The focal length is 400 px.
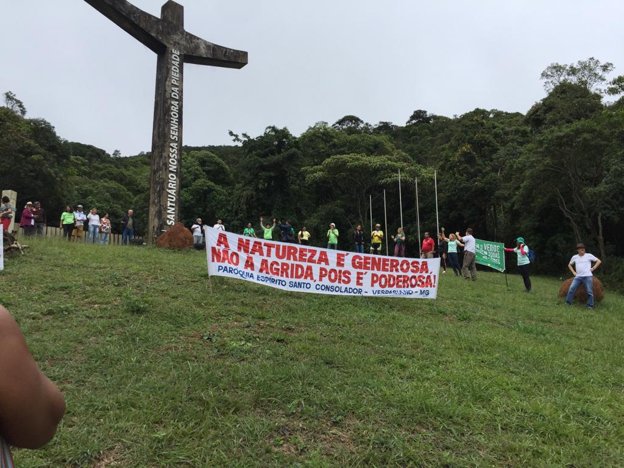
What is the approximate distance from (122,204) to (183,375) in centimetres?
4595

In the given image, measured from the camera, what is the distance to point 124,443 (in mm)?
3080

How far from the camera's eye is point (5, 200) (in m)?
10.6

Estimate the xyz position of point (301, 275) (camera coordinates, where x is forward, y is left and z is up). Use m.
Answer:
(7.76, 0.21, -0.79)

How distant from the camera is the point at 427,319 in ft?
23.5

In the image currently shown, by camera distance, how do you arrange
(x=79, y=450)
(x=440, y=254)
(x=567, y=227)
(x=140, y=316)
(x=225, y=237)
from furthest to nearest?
(x=567, y=227), (x=440, y=254), (x=225, y=237), (x=140, y=316), (x=79, y=450)

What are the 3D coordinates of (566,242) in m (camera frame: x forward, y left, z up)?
(25.16, -15.88, -0.51)

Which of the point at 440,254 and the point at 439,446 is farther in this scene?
the point at 440,254

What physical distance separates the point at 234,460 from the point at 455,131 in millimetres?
40172

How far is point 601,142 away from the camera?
19562 millimetres

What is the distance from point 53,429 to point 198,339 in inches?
159

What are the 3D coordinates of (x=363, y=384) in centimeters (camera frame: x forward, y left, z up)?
(419, -54, -156)

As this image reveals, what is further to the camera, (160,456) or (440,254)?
(440,254)

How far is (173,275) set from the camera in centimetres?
837

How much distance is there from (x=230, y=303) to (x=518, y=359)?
438 cm

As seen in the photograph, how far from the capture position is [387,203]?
111 feet

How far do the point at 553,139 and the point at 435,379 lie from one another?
20251mm

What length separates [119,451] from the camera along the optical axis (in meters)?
3.01

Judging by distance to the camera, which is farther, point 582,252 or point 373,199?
point 373,199

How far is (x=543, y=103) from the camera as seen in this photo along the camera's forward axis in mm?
29250

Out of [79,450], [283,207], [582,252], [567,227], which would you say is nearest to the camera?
[79,450]

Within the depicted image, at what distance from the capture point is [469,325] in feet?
23.2

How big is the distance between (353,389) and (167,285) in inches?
187
